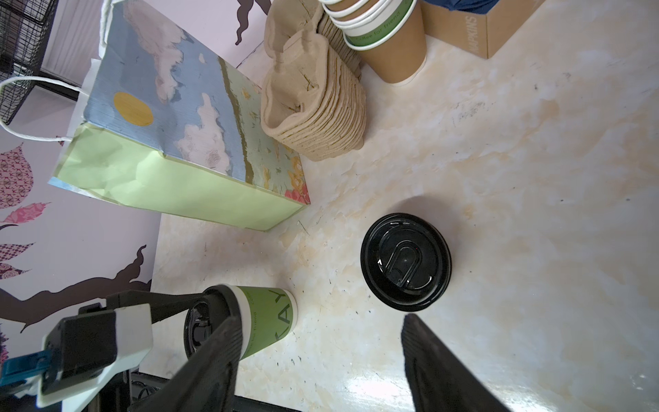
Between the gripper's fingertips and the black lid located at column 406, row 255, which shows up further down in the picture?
the gripper's fingertips

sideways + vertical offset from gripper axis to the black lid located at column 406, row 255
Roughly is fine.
right by 9 centimetres; down by 8 centimetres

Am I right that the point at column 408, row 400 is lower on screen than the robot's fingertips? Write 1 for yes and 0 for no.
1

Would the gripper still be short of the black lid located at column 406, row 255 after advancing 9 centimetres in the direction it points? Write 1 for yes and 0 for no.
1

